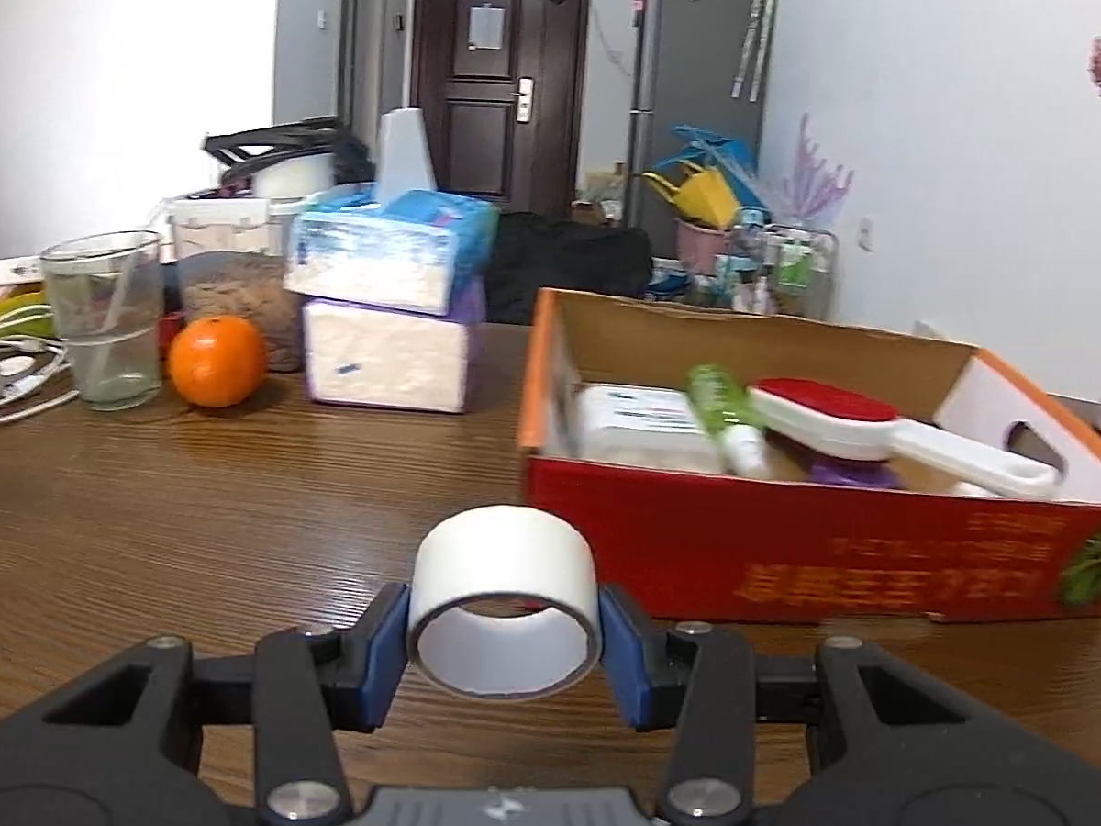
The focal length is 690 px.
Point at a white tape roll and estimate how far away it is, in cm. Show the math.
Position in the image: (528, 554)
Endpoints: (410, 602), (596, 602)
Apparent size = 596 − 410 = 186 px
True size ≈ 3.7 cm
Depth = focal length × true size / apparent size = 690 × 3.7 / 186 = 13.7 cm
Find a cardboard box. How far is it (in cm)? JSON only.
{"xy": [731, 550], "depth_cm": 24.1}
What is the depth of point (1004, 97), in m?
0.97
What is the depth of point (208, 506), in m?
0.31
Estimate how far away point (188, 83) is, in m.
2.25
